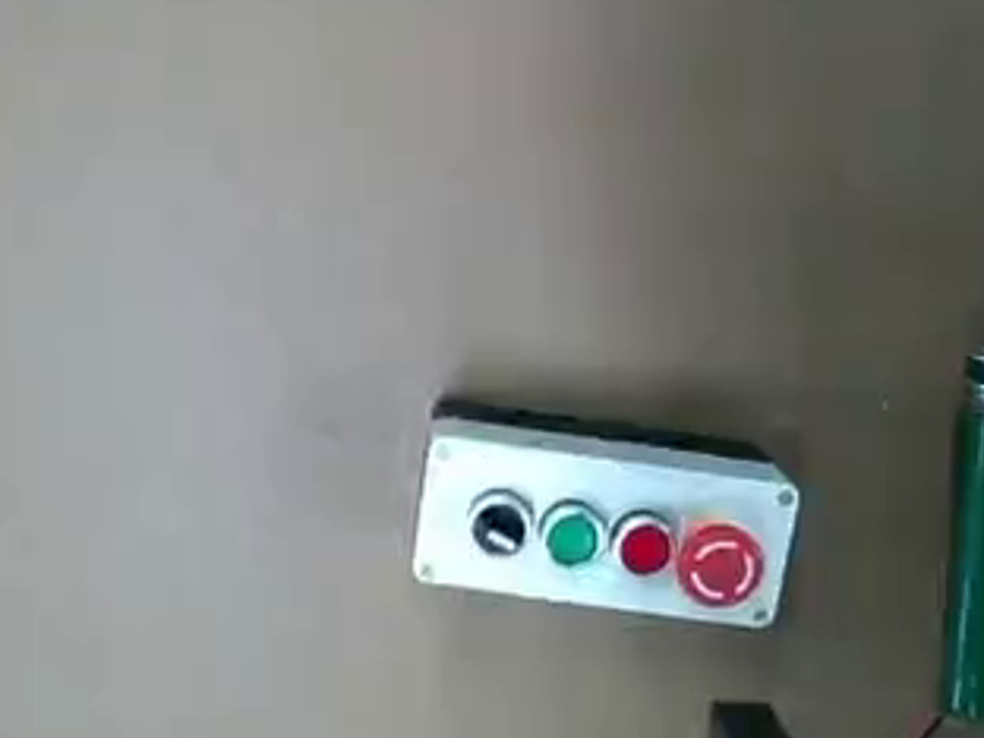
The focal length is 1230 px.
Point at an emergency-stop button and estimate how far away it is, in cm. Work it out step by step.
Position in the image: (720, 566)
Endpoints: (689, 534), (749, 594)
Size in the image = sqrt((749 - 689)**2 + (594 - 534)**2) = 85 px
Physical size ~ 3.8 cm
Distance = focal length * physical size / size in the image = 1230 * 3.8 / 85 = 55.0 cm
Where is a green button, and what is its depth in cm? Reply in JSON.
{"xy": [575, 534], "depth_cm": 55.2}
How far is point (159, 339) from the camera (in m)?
0.614
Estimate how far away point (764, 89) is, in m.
0.587
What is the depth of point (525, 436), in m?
0.575
